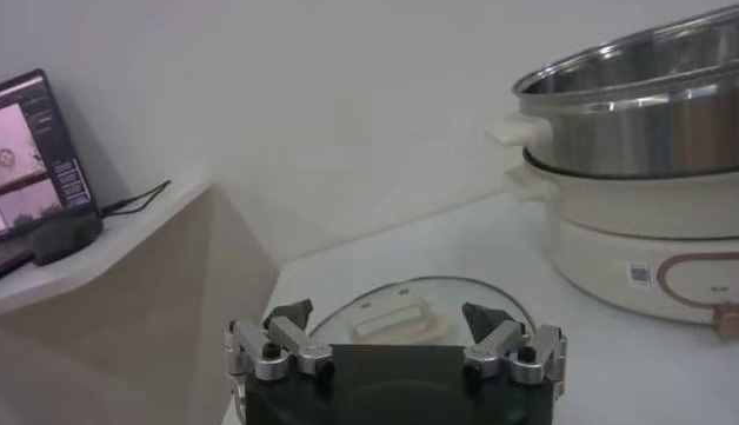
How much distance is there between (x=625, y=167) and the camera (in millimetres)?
293

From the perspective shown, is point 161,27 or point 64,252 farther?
point 161,27

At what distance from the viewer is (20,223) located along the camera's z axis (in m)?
0.667

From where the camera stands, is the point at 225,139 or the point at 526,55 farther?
the point at 225,139

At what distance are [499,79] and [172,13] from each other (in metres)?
0.537

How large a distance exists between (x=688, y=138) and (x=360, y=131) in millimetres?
482

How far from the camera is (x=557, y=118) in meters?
0.327

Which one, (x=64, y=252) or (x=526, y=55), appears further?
(x=526, y=55)

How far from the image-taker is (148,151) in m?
0.690

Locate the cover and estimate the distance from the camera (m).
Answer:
[401, 319], 0.391 m

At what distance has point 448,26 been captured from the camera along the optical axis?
607 millimetres

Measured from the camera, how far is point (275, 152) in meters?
0.687

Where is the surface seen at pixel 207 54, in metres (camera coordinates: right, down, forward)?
(-0.265, -0.258, 0.632)

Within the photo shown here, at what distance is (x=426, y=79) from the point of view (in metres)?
0.637

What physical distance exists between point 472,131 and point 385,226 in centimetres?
23.1

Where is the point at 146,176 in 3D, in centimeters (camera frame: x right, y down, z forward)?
(-40.7, -6.7, 70.7)

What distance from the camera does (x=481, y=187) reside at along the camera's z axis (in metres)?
0.701

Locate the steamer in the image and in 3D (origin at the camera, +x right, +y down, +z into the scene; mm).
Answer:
(654, 184), at (210, -21, 279)

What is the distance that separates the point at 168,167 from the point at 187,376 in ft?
1.560
